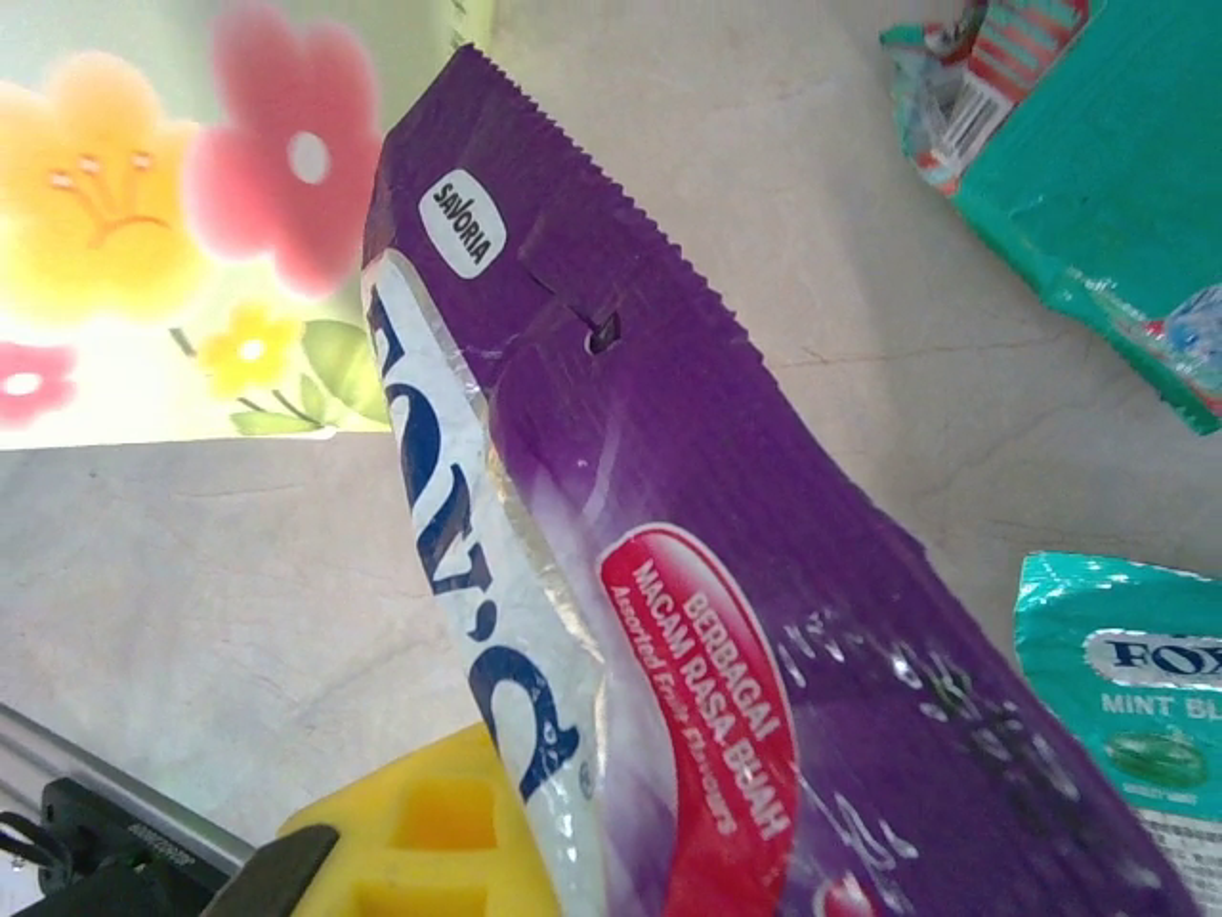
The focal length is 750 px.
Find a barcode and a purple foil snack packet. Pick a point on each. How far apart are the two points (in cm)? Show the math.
Barcode: pixel (982, 106), depth ≈ 17.3 cm
Purple foil snack packet: pixel (749, 715), depth ≈ 5.5 cm
Difference in the image plane ≈ 12.8 cm
Depth difference = 17.3 - 5.5 = 11.8 cm
Distance = √(difference in the image plane² + depth difference²) = √(12.8² + 11.8²) = 17.4 cm
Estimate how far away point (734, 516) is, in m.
0.061
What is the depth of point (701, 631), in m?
0.059
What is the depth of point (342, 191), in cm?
18.8
